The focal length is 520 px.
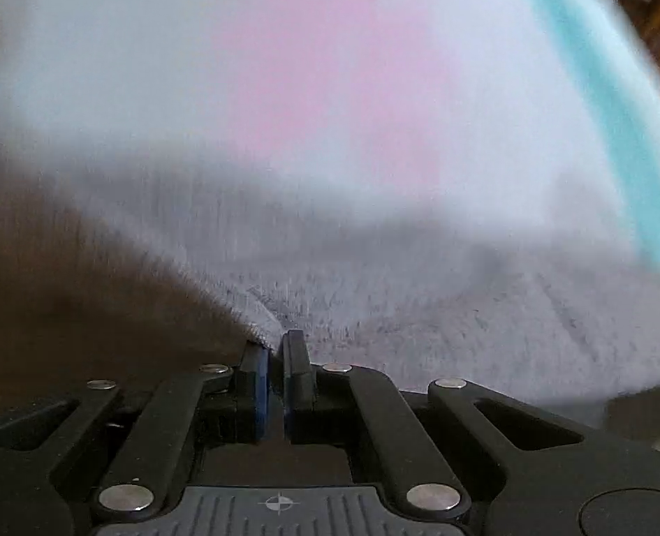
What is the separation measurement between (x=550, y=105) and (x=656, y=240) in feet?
0.508

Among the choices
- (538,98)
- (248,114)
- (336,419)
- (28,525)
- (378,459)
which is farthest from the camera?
(538,98)

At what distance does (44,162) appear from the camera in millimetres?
232

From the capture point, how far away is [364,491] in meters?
0.066

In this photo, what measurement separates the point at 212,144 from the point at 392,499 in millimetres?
246

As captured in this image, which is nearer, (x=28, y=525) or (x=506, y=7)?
(x=28, y=525)

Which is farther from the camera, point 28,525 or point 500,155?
point 500,155

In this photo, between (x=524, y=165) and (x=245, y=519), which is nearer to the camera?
(x=245, y=519)

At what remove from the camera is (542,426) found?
0.084 m

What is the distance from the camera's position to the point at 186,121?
0.280 m

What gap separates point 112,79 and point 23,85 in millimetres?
56

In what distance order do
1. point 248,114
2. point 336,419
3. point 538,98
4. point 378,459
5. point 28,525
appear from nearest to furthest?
point 28,525, point 378,459, point 336,419, point 248,114, point 538,98

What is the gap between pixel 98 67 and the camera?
278 mm

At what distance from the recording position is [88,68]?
0.276 m

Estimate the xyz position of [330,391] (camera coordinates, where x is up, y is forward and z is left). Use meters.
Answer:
(-0.025, 0.105, 0.000)

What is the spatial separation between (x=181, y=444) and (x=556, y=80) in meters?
0.502

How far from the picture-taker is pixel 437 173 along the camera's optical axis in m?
0.327

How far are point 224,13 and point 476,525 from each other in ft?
1.215

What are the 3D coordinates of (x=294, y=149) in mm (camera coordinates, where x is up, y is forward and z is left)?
(69, 296, 20)

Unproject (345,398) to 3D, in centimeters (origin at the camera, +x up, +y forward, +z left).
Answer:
(-2.6, 10.2, -0.3)

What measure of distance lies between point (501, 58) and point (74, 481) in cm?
47.8

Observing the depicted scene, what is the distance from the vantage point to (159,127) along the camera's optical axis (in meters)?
0.270

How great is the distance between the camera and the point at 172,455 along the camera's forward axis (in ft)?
0.230
